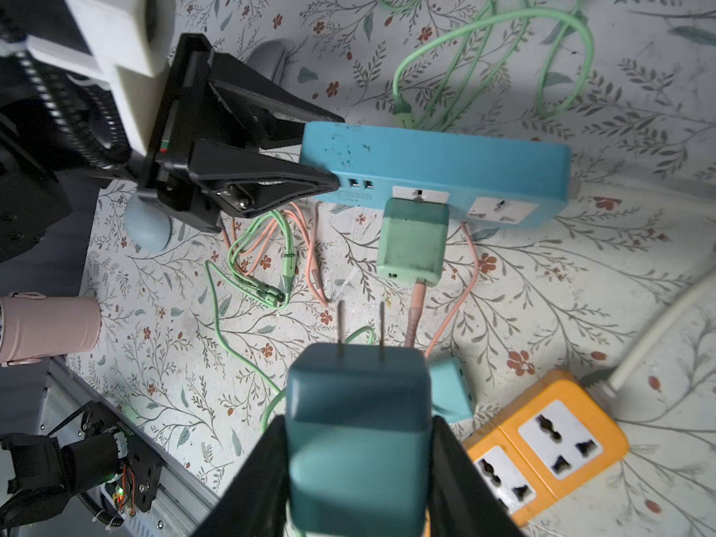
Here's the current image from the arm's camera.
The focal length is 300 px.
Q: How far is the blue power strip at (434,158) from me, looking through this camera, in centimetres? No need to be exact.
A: 16cm.
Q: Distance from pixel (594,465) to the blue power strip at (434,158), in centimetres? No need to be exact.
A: 20cm.
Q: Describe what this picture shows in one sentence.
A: A gripper holds a teal plug above a floral-patterned surface with cables and an orange power strip, while another robot gripper grasps a blue power strip that has a green adapter at its side.
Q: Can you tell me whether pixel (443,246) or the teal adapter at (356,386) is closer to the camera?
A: The teal adapter at (356,386).
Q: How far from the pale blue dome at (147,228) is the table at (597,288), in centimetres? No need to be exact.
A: 53cm.
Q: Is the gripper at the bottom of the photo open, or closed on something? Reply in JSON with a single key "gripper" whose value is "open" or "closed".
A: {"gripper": "closed"}
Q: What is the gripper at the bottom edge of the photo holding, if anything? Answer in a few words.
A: A teal plug with metal prongs
